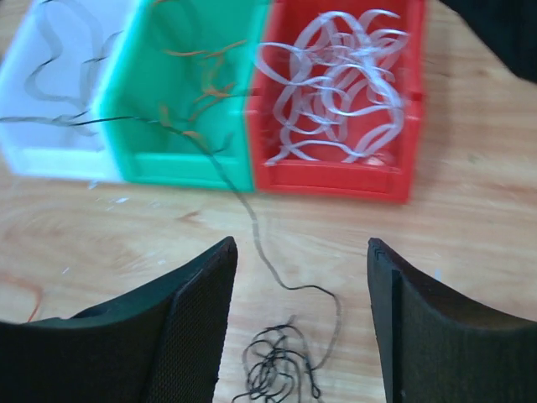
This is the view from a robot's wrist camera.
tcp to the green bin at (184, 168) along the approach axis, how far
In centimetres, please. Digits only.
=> 12.5
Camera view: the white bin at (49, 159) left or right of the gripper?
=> left
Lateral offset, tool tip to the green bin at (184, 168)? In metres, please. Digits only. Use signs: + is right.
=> -0.102
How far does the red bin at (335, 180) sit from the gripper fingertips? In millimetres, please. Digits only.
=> 125
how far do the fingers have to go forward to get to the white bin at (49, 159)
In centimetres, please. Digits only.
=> 15.1
